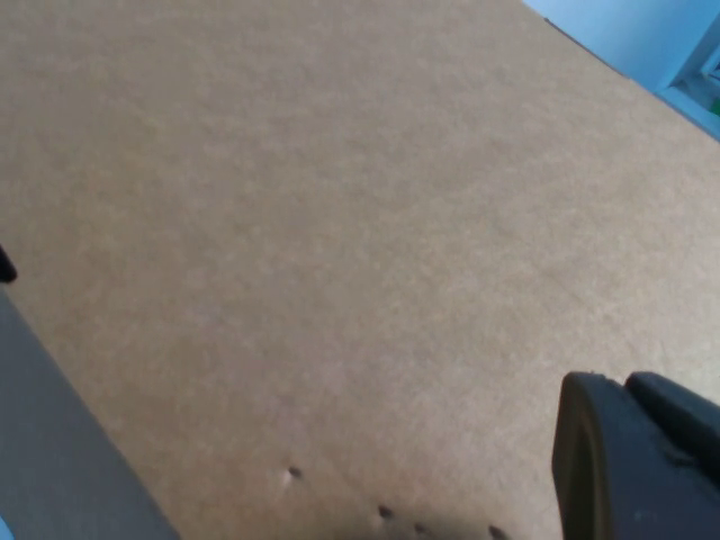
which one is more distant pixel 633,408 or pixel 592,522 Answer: pixel 633,408
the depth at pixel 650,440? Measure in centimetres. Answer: 8.8 cm
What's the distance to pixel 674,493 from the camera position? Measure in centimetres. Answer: 7.3 cm
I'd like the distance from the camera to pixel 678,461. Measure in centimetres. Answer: 8.2 cm
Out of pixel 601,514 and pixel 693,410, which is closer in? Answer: pixel 601,514
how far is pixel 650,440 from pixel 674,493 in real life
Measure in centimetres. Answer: 1.5 cm
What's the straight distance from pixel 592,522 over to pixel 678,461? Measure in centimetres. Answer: 2.1 cm
